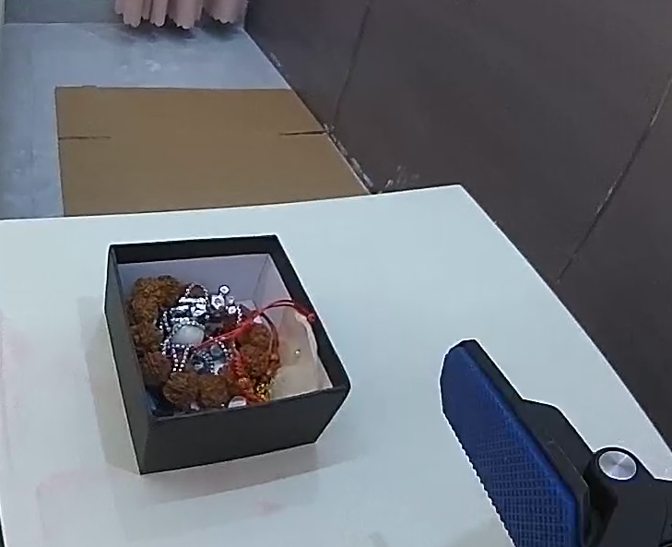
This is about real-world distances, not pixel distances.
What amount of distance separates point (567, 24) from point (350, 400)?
0.740 metres

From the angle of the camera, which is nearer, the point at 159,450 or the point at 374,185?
the point at 159,450

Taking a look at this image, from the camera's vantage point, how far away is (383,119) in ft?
4.119

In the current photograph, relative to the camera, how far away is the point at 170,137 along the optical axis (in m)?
1.271

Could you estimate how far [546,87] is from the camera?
86.4 cm

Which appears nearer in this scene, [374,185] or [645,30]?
[645,30]

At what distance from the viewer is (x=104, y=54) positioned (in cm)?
147.4

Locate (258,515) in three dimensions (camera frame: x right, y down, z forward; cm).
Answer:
(-3.5, 13.0, 28.3)

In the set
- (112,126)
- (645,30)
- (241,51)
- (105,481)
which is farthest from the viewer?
(241,51)

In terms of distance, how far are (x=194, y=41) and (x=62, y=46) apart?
436mm

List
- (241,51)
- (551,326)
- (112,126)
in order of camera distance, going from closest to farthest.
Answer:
(551,326), (112,126), (241,51)

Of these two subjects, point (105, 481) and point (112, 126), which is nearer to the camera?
point (105, 481)

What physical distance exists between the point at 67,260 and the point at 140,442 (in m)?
0.159

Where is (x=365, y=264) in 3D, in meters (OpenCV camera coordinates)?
(0.024, -0.007, 0.452)

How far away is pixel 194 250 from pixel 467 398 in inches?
9.91

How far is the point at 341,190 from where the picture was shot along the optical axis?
1.310 metres

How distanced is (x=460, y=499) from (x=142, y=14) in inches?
66.07

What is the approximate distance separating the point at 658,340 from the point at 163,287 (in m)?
0.725

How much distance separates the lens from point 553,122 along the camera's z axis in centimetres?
86.6

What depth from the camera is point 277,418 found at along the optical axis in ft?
0.921

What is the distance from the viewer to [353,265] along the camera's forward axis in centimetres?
44.8

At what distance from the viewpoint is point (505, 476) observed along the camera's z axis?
0.091 metres

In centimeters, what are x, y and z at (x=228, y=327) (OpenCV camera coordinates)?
(-6.3, 3.2, 33.4)
